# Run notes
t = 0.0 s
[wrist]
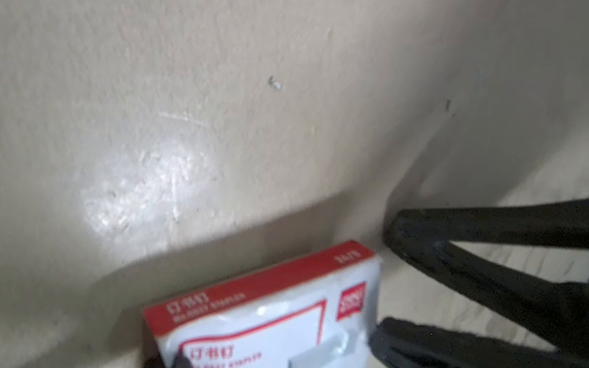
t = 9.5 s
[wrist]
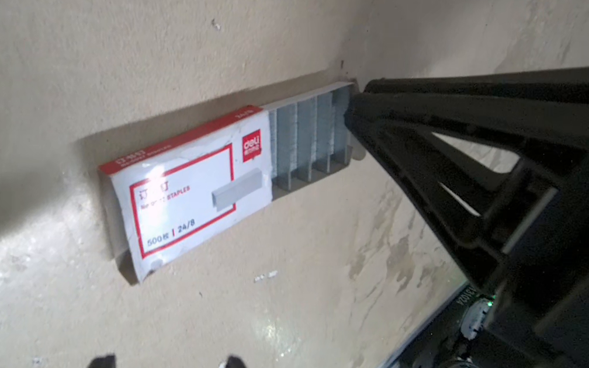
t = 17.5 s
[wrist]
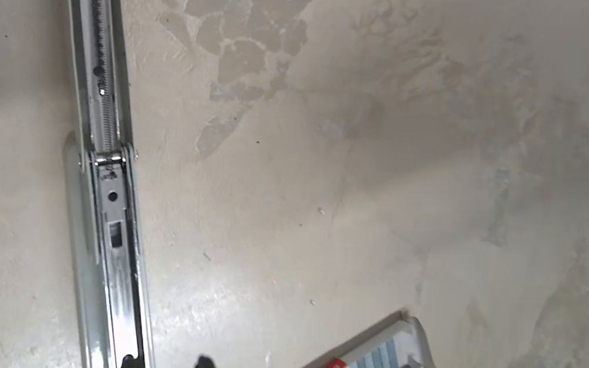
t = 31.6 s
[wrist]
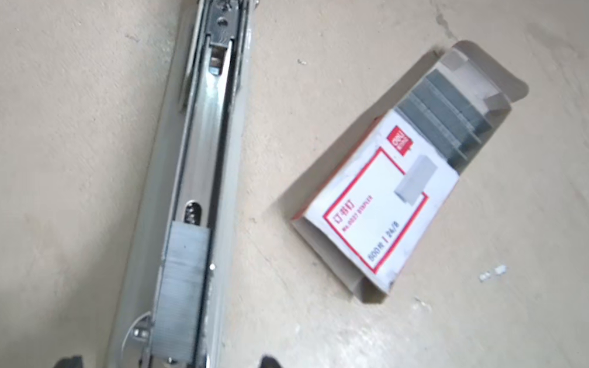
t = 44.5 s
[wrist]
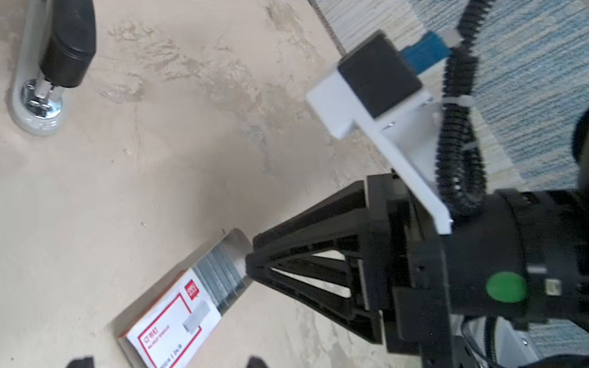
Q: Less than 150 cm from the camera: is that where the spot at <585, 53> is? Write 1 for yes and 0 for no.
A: 1
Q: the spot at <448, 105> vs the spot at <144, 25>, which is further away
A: The spot at <144, 25> is deeper.
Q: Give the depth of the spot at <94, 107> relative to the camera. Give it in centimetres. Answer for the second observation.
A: The spot at <94, 107> sits about 11 cm away.
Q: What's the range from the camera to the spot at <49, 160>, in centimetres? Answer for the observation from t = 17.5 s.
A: 16 cm, roughly.
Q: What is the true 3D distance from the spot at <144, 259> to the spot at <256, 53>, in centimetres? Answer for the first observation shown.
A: They're about 5 cm apart.
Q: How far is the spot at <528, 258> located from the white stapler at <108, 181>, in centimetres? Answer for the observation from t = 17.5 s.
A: It's about 35 cm.
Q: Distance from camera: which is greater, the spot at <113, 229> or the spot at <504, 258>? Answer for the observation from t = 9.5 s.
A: That's the spot at <504, 258>.
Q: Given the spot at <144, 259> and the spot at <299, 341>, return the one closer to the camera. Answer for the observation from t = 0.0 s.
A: The spot at <144, 259> is closer.
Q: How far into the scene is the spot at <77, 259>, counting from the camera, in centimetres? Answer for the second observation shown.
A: 12 cm from the camera.
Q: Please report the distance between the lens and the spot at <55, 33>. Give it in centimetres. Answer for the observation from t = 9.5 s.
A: The spot at <55, 33> sits about 10 cm away.
